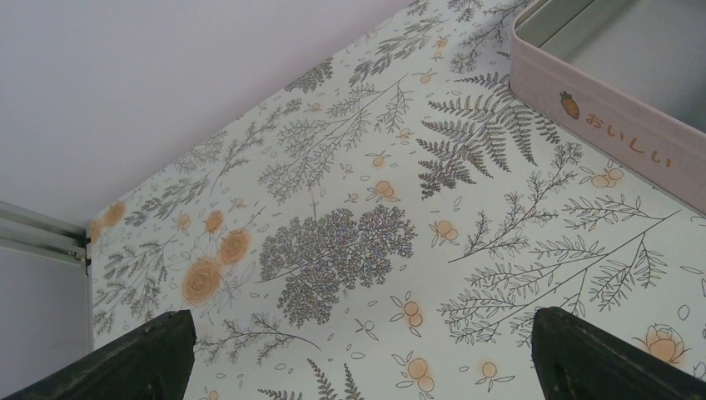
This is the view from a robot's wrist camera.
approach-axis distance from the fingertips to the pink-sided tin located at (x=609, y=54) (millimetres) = 231
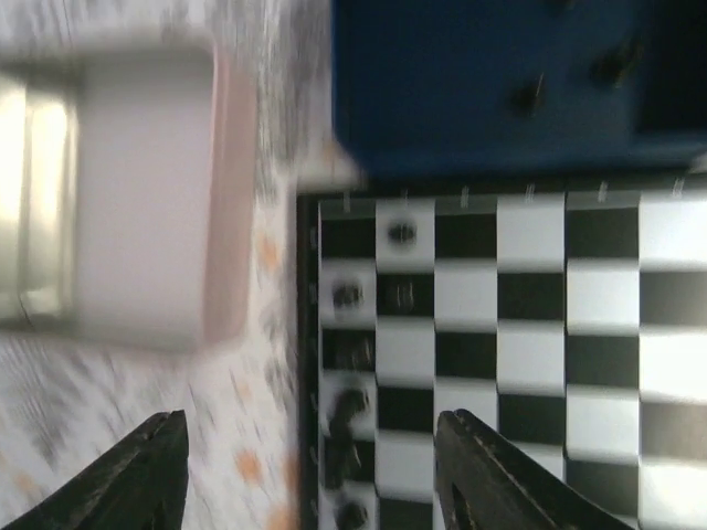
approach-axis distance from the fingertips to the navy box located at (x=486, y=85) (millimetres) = 209
